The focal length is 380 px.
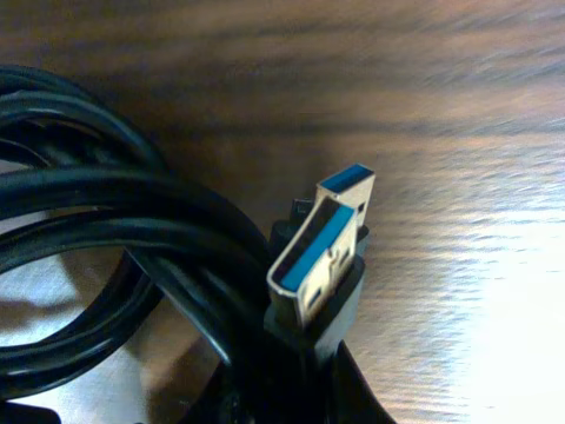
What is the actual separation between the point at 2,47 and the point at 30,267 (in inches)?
2.39

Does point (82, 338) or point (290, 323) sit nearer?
point (290, 323)

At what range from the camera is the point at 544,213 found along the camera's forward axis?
0.078 metres

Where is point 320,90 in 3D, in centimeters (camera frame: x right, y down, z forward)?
(0.8, -2.6, 8.3)

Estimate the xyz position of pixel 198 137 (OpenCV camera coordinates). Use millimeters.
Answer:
(-20, -18, 92)

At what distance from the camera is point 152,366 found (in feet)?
0.377

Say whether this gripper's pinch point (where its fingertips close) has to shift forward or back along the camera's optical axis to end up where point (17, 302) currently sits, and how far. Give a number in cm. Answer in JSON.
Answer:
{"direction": "forward", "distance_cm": 2.6}

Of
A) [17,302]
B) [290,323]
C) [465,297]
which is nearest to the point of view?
[290,323]

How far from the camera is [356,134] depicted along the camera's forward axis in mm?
83

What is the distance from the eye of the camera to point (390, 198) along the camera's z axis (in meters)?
0.085

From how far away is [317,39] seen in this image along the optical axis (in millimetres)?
80

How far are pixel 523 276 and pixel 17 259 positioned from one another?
0.106 metres

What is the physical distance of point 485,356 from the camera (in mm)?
90

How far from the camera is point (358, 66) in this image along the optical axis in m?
0.079

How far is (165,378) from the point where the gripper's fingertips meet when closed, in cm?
4.6

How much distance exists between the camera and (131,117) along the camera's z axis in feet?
0.311

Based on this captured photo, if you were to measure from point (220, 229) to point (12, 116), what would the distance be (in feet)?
0.166

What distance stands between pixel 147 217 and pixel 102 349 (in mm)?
44

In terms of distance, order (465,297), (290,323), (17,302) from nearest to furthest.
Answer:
1. (290,323)
2. (465,297)
3. (17,302)

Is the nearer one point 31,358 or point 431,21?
point 431,21

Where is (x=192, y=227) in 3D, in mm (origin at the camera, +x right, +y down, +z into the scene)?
(-18, 3, 77)

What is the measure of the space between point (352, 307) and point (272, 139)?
4.1 cm

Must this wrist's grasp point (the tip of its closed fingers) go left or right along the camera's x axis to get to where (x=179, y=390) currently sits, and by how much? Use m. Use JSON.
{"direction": "left", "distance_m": 0.034}

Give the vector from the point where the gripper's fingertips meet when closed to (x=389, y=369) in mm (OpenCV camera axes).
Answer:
(24, 6, 2)

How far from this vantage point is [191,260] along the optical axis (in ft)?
0.255

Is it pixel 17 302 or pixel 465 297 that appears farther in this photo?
pixel 17 302

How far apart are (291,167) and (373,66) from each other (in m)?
0.028
